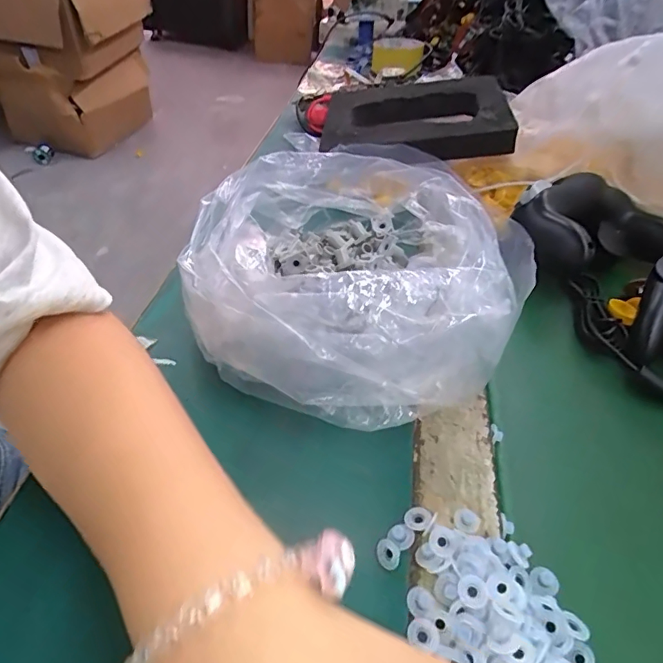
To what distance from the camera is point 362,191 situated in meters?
0.41

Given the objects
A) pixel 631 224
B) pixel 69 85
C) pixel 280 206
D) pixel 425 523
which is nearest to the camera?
pixel 425 523

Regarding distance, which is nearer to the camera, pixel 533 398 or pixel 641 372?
pixel 641 372

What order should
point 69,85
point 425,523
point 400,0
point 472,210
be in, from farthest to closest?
point 69,85 → point 400,0 → point 472,210 → point 425,523

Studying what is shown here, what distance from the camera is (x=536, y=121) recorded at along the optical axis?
0.47m

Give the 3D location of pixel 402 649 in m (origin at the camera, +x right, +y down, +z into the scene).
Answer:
(0.021, 0.093, 0.143)

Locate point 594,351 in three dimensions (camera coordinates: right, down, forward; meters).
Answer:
(0.200, 0.015, 0.369)

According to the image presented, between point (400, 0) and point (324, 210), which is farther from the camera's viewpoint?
point (400, 0)

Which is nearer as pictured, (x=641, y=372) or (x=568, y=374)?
(x=641, y=372)

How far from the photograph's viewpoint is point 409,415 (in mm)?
267

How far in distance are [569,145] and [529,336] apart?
0.19 m

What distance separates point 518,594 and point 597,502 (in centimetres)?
13.6

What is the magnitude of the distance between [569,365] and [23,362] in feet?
1.18

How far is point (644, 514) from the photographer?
0.30 m

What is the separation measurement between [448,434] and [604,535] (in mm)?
124

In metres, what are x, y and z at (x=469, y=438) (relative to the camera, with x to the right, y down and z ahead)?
(0.083, 0.064, 0.291)

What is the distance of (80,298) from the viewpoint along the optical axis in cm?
22.4

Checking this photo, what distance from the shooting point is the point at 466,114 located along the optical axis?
0.50 metres

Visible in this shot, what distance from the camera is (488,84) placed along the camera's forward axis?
53.0 centimetres

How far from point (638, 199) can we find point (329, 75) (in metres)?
0.57

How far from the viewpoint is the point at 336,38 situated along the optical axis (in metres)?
1.02

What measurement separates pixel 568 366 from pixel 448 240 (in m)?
0.14

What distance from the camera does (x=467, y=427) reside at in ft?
0.97
